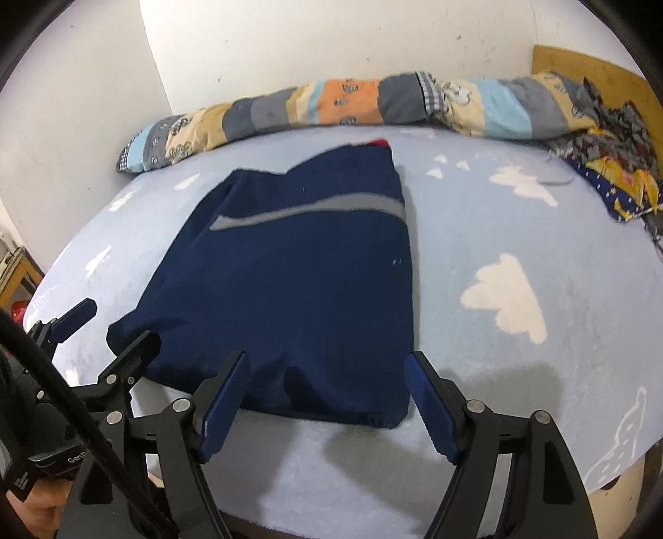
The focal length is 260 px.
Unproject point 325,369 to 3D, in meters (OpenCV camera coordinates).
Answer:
(-0.001, 0.050, 0.146)

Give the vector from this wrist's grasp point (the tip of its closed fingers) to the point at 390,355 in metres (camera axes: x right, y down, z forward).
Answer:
(0.041, 0.009, 0.030)

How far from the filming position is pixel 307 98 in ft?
1.895

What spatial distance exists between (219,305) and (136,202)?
67.0 centimetres

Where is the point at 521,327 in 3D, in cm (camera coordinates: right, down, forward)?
(17.0, 3.7, 17.4)

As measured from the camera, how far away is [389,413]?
136mm

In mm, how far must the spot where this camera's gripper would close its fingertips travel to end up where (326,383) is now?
23

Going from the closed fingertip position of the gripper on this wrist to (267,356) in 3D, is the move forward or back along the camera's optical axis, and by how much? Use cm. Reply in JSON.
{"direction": "forward", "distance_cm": 2.7}

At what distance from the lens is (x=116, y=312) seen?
10.60 inches

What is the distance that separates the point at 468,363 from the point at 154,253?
44.4cm

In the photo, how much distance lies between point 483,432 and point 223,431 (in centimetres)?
8.6

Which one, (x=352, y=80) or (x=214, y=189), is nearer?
(x=214, y=189)

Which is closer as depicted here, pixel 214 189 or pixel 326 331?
pixel 326 331

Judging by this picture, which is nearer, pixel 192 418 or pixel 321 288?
pixel 192 418

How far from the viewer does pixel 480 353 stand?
17.0 centimetres

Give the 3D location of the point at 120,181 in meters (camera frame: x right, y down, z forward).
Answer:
(-0.943, -0.471, 0.796)

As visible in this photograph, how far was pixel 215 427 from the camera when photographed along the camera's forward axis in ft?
0.224

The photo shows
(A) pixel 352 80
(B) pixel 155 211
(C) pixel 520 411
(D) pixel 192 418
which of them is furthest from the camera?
(A) pixel 352 80

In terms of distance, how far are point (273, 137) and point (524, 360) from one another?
0.784 metres

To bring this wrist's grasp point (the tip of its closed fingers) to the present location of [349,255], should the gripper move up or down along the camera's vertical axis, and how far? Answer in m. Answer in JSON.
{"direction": "up", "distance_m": 0.060}

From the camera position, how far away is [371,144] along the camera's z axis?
332 mm

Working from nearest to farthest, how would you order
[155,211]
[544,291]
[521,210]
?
[544,291] → [521,210] → [155,211]

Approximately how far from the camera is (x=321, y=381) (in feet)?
0.463

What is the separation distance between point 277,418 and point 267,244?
150 mm

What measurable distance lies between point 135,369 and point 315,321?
0.123 metres

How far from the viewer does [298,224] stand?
9.28 inches

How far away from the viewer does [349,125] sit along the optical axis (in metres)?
0.614
